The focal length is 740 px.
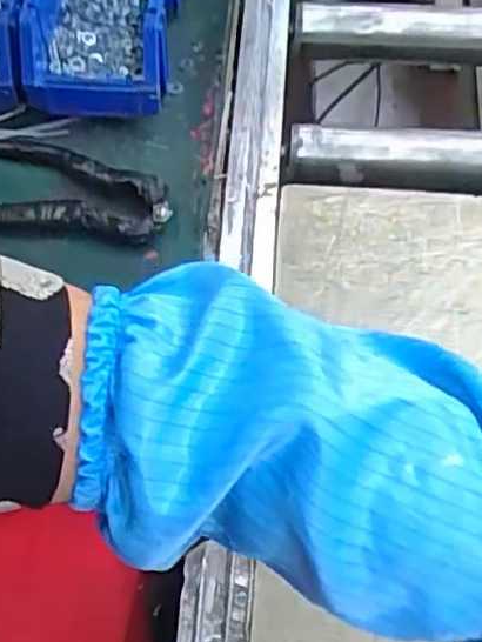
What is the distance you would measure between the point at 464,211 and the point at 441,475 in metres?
0.397

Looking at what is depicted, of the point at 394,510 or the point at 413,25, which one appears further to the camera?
the point at 413,25

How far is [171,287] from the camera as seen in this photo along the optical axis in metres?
0.252

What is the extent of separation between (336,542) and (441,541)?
0.092ft

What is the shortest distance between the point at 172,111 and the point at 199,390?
42.1cm

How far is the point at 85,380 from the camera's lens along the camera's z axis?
0.724 ft

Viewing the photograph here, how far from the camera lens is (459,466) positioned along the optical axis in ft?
0.686

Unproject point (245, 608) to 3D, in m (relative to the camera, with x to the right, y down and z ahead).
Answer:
(0.002, 0.169, 0.424)

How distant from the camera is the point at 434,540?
0.202 m

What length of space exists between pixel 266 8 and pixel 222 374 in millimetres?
546

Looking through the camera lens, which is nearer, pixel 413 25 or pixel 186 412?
pixel 186 412

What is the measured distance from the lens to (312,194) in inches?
22.94

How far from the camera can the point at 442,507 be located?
0.203 metres

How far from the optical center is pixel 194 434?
0.214 metres

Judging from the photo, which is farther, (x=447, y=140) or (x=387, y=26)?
(x=387, y=26)

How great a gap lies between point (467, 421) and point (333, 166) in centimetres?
44.7

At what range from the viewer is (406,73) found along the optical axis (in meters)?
1.161

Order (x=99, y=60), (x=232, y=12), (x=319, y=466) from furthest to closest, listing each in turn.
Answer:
(x=232, y=12) > (x=99, y=60) > (x=319, y=466)

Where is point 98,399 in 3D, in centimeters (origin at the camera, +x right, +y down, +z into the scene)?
(-4.3, 2.4, 22.0)

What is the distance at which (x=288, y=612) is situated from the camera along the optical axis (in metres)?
0.412

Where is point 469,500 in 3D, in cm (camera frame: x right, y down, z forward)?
(6.2, 4.9, 20.4)

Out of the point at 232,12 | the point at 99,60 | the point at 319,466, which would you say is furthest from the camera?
the point at 232,12

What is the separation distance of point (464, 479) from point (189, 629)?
269 millimetres
